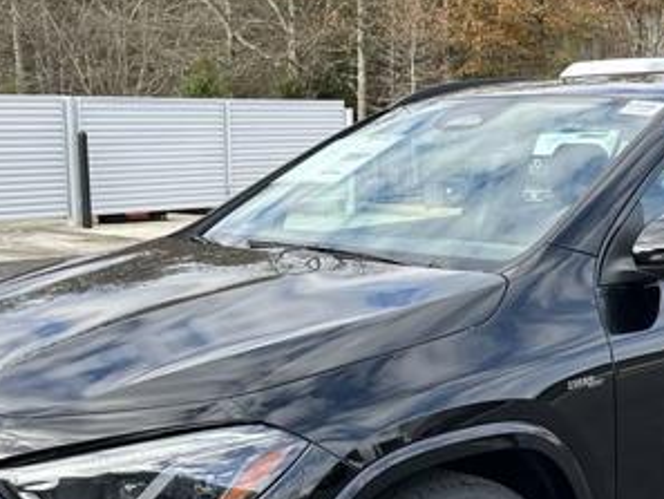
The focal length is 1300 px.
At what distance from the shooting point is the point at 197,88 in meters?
26.0

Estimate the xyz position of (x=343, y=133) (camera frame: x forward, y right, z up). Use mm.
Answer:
(4670, 42, 410)

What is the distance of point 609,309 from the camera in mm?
3155

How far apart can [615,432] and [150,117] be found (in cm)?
1896

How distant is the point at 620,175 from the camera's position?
3.37m

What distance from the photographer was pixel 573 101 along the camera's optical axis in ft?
12.8

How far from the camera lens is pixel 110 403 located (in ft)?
8.61

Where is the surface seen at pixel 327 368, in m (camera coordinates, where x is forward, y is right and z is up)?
(2.72, -0.01, -0.25)

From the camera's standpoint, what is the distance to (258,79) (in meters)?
31.2

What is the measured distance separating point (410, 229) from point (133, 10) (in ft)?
97.3

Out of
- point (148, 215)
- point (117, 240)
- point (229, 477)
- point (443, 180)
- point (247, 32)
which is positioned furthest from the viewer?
point (247, 32)

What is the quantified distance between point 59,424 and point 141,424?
165mm

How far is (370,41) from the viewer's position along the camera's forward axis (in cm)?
3026

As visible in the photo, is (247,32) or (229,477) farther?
(247,32)

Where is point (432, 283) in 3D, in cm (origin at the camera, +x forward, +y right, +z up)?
(311, 24, -8)

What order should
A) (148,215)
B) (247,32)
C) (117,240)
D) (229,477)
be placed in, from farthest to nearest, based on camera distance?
(247,32)
(148,215)
(117,240)
(229,477)

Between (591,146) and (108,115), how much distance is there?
18.0 meters

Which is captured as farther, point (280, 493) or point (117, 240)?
point (117, 240)

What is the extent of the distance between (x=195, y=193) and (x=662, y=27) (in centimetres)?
1192

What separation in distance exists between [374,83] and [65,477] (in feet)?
96.1

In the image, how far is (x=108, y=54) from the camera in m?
32.3

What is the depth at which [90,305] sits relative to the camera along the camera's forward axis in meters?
3.26
